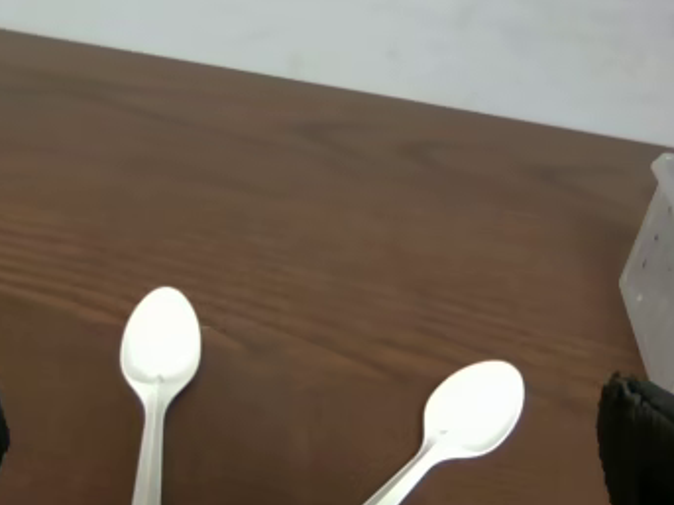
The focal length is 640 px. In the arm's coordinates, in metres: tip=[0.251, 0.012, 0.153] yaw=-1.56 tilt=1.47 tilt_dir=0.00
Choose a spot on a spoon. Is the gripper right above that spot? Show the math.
Spoon: at (160, 354)
Going straight down, the gripper lands: below the picture
Gap right in the picture ≈ -0.041 m
Gap up in the picture ≈ 0.150 m
Picture right, in the arm's axes = (cos(yaw), sin(yaw)) = (cos(-1.56), sin(-1.56)) = (0.011, -1.000)
Picture up, in the arm's axes = (-sin(yaw), cos(yaw)) = (1.000, 0.011)
Move = gap right × picture right + gap up × picture up = -0.041 × (0.011, -1.000) + 0.150 × (1.000, 0.011) = (0.150, 0.043) m
Goal = tip + move = (0.251, 0.012) + (0.150, 0.043) = (0.401, 0.055) m
Length of the move = √(0.150² + 0.043²) = 0.156 m
Lined up (within 0.02 m)? 0.156 ≥ 0.02, so no
